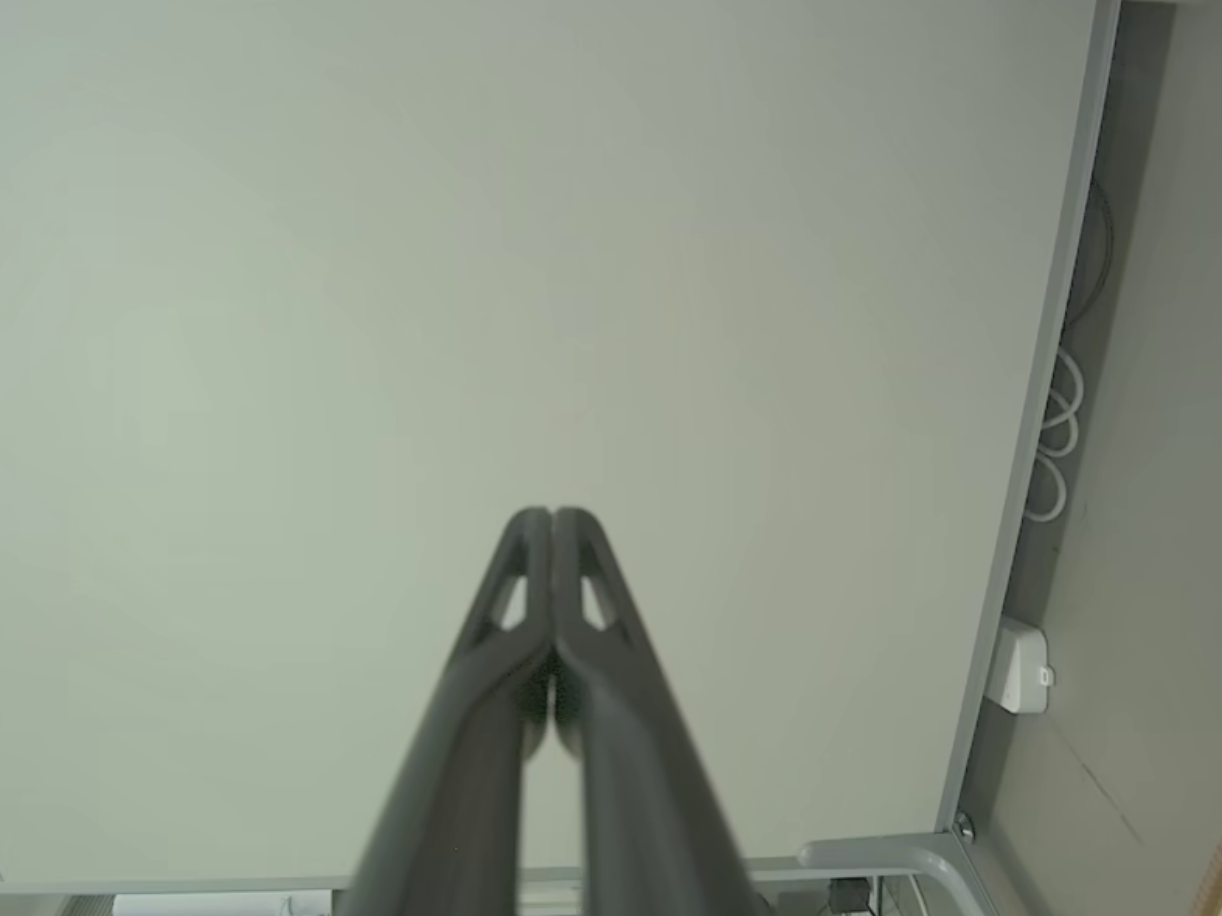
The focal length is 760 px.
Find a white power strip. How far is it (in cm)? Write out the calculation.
Location: (1024, 668)
Endpoints: (1014, 714), (1032, 625)
Size in the image = √((1032 − 1014)² + (714 − 625)²) = 91 px
Physical size ≈ 9.8 cm
Distance from the camera = focal length × physical size ÷ size in the image = 760 × 9.8 ÷ 91 = 81.8 cm
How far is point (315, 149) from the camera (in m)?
0.58
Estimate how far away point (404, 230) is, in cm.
60.7
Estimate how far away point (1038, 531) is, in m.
0.81
